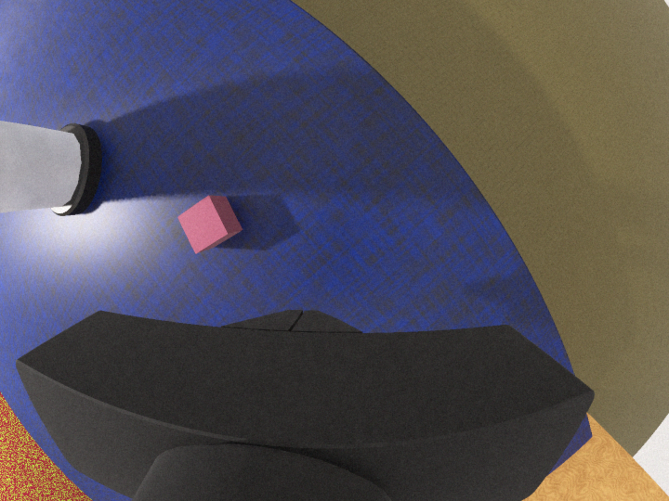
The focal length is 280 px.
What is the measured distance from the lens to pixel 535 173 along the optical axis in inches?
33.18

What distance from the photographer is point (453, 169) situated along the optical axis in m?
0.179

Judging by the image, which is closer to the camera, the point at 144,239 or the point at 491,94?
the point at 144,239

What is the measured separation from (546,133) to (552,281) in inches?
23.87

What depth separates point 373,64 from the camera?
802 mm

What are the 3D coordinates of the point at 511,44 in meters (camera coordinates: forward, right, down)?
(0.756, 0.724, -0.842)

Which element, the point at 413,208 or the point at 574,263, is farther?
the point at 574,263

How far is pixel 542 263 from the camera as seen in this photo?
2.940 feet

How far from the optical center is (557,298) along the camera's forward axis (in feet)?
3.012

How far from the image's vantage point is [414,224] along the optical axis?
186 mm

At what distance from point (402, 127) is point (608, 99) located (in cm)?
158.9

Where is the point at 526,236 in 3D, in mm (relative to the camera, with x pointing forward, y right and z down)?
(882, 725, -54)

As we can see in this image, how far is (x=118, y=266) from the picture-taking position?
0.197m

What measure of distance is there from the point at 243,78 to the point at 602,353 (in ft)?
6.194

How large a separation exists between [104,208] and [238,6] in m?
0.210

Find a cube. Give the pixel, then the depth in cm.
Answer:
[209, 223], 16.2 cm

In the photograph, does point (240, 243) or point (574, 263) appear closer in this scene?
point (240, 243)

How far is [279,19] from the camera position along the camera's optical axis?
0.162 m
